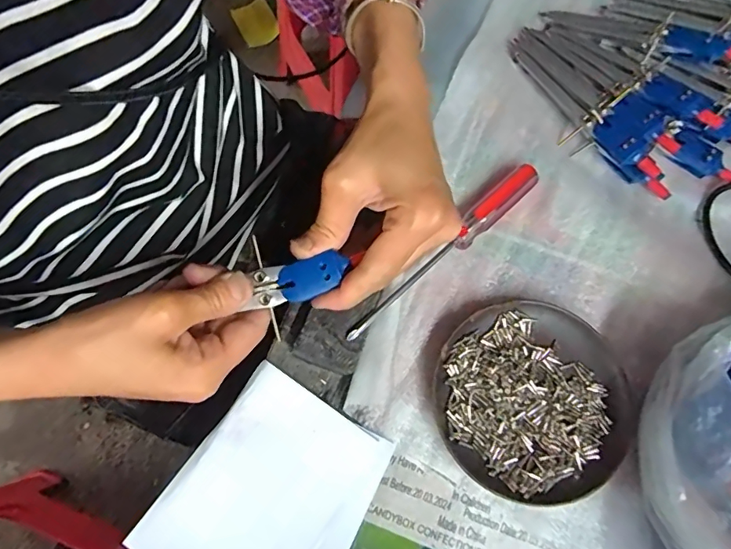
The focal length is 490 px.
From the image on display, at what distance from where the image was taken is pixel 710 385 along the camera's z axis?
25.7 centimetres

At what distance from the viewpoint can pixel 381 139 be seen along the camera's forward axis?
25.2 cm

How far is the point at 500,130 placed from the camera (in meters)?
0.38

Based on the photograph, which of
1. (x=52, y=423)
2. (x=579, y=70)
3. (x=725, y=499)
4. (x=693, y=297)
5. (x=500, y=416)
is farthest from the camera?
(x=52, y=423)

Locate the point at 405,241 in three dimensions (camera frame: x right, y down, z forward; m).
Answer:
(0.020, -0.017, 0.249)

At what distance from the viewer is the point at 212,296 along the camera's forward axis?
0.860ft

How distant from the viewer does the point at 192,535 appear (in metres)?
0.28

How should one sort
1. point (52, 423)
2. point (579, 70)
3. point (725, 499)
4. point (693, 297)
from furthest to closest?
1. point (52, 423)
2. point (579, 70)
3. point (693, 297)
4. point (725, 499)

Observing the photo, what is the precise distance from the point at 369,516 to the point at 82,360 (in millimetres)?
180

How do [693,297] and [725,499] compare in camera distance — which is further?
[693,297]

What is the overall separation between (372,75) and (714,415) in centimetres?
25.4

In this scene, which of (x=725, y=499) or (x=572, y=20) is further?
(x=572, y=20)

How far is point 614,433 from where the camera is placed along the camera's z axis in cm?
29.7

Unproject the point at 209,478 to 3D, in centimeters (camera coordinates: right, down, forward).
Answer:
(-9.4, 12.4, 29.8)

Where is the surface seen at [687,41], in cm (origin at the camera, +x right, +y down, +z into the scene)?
(24.2, -17.6, 37.0)

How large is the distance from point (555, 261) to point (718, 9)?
0.25m

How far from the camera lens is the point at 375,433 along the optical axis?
30.3cm

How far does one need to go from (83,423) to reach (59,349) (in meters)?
0.79

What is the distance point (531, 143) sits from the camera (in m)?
0.37

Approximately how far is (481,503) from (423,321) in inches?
4.52

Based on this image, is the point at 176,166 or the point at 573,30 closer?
the point at 176,166

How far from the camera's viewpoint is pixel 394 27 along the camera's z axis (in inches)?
11.10

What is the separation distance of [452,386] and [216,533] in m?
0.16
